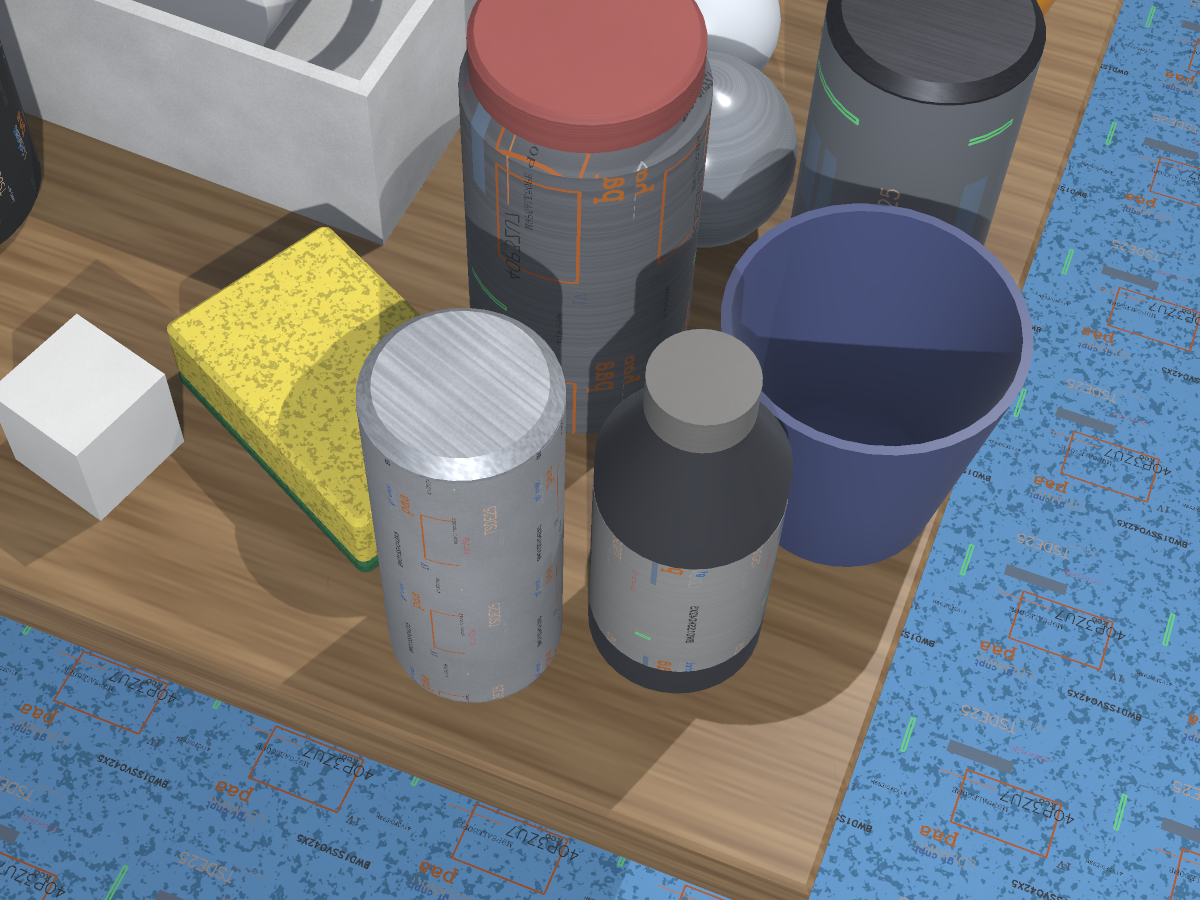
1. Calculate the distance from the bottle @ (687, 516) to the can @ (467, 498). In mm, please. Roughly is fine.
62
2. Find the depth of the can @ (467, 498). In mm, please. Roughly is fine.
478
3. Tell me the distance from the viewpoint to the bottle @ (687, 516). In mm, please. Roughly is fine.
505
4. So how far is the spot at pixel (801, 337) from the jar @ (586, 179)? In mm, please. Roughly is fine.
119
5. Estimate how far from the lens the spot at pixel (470, 871) is. In mm, please. Roughly is fine.
1456
